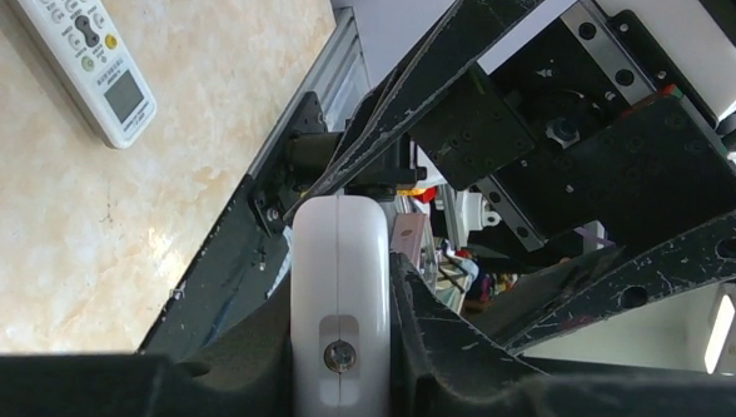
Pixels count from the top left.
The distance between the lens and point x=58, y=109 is 12 in.
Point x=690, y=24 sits 7 in from the camera.
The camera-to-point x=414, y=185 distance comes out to 22 in.
